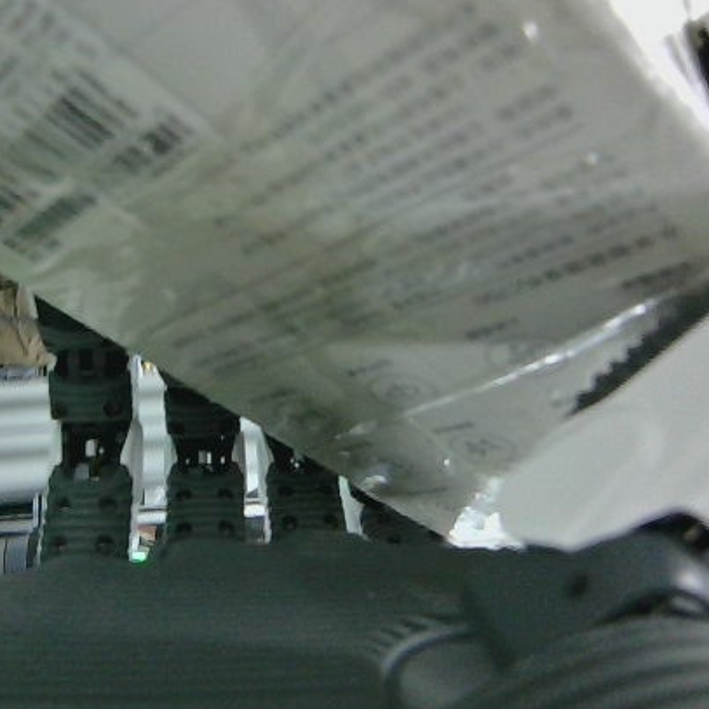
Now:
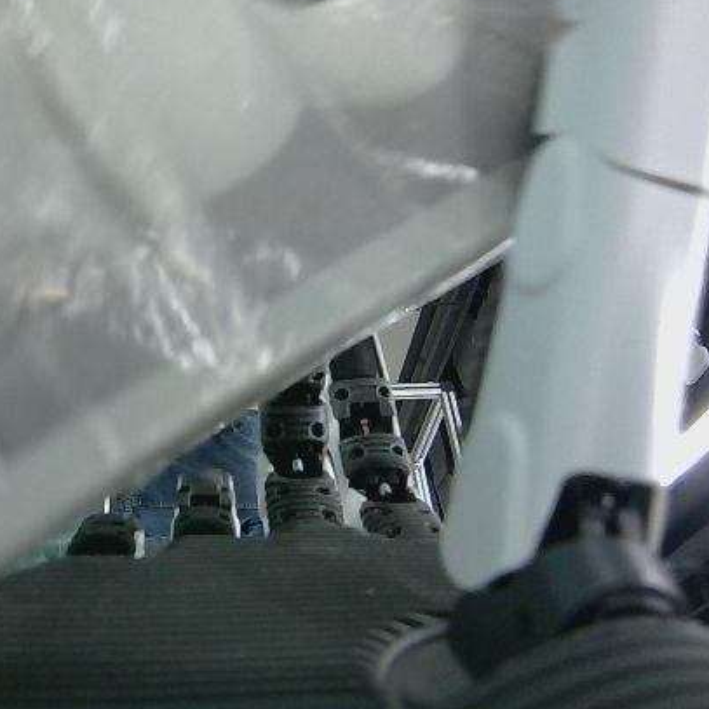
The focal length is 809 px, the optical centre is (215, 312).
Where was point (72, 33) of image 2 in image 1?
out of view
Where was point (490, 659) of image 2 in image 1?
on the gripper
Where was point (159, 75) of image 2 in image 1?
out of view
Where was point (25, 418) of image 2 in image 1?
out of view
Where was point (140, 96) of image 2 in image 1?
out of view
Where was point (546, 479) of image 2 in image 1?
moved
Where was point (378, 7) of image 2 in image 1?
out of view
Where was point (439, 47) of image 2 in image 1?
out of view
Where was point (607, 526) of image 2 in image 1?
on the gripper
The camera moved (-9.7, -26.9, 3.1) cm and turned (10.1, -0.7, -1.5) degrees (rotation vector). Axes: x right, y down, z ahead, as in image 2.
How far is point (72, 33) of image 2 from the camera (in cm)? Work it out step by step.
Same point in image 1: out of view, so can't triangulate
Depth ~ 14.6 cm
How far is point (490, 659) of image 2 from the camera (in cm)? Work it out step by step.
Same point in image 1: it moves with the camera, so can't triangulate
Depth ~ 7.5 cm
